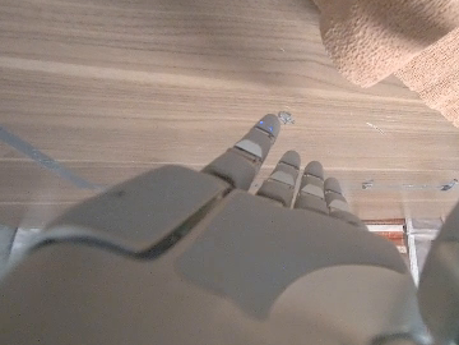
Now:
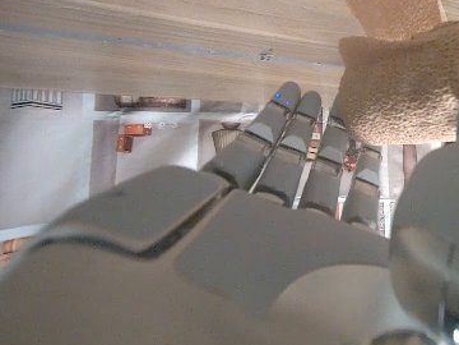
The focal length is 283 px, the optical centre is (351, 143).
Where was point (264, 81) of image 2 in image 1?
[359, 202]
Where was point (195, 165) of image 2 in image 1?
hidden
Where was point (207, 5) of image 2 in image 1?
[332, 157]
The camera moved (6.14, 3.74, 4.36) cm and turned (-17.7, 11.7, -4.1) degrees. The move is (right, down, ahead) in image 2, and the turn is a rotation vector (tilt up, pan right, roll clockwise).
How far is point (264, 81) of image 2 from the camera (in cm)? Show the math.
In image 1: (359, 202)
Lens distortion: small, but non-square pixels can throw off triangulation
Depth ≈ 55.4 cm
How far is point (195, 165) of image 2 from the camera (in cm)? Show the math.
In image 1: hidden, so can't triangulate
Depth ≈ 64.1 cm
